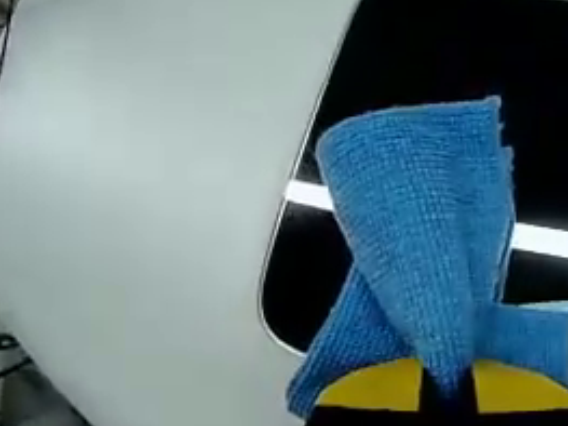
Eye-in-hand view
Operator: Seen from the camera, which is farther off, the point at x=264, y=44 or the point at x=383, y=297? Answer in a sentence.
Robot: The point at x=264, y=44 is further.
Operator: What is the depth value of the cloth at x=430, y=247? Roughly is fine. Tell me briefly.
Robot: Roughly 10 cm.
Operator: Guess how far the point at x=430, y=275 is from the lens. Roughly is fine. Answer in a sentence.
Robot: The camera is 10 cm from the point at x=430, y=275.
Operator: How far into the scene is the point at x=337, y=37, counting from the camera? Roughly is fine. Answer in a sentence.
Robot: I'd say 19 cm.
Operator: Is it the case that the point at x=199, y=113 lies farther from the camera than the point at x=68, y=42?
Robot: no
Operator: Tell me the distance from the camera to the point at x=333, y=357. Roughly is fine. Answer in a sentence.
Robot: The depth is 13 cm.
